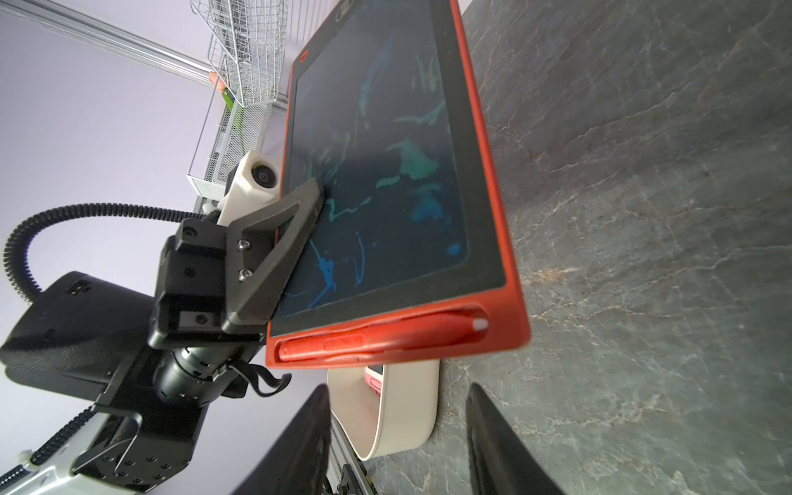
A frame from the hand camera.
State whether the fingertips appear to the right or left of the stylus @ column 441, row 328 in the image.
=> left
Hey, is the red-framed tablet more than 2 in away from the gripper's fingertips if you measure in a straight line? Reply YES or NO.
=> NO
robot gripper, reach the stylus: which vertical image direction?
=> up
